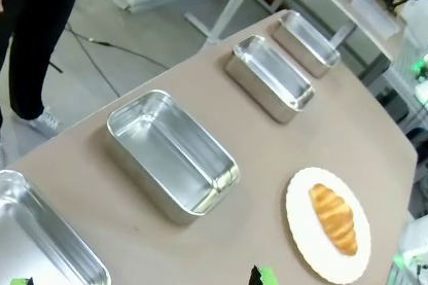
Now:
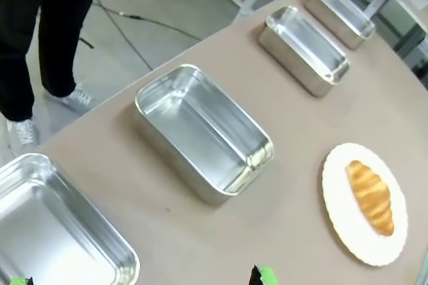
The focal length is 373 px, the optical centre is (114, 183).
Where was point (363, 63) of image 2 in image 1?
[328, 90]
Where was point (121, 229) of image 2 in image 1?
[93, 247]
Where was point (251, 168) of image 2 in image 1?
[217, 190]
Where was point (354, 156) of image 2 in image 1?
[317, 180]
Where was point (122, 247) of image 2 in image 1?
[94, 264]
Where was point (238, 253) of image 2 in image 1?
[205, 271]
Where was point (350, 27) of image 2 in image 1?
[315, 56]
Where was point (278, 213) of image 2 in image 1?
[243, 233]
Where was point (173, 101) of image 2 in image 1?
[142, 125]
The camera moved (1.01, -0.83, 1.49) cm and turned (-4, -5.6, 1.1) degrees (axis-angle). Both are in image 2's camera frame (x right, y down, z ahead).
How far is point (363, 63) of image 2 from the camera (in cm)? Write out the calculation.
Same point in image 1: (328, 90)
Lens distortion: too large to triangulate
Depth by eye ~ 71.9 cm
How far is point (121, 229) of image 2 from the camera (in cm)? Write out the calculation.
Same point in image 1: (93, 247)
Lens distortion: small
Without the rotation = (93, 247) rotated by (4, 5.6, -1.1) degrees = (130, 220)
Shift in x = 130 - 121 = 9 px, too small to triangulate
Depth by eye ~ 45.3 cm
